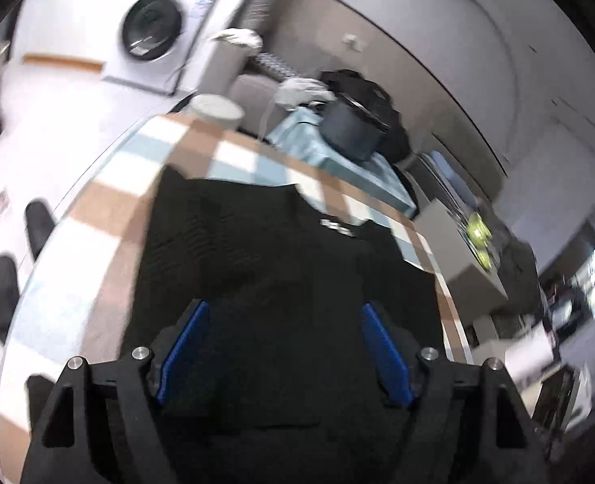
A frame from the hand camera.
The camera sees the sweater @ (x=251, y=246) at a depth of 0.321 metres.
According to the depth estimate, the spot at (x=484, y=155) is 2.569 metres from the camera.
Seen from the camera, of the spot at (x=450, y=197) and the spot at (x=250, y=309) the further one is the spot at (x=450, y=197).
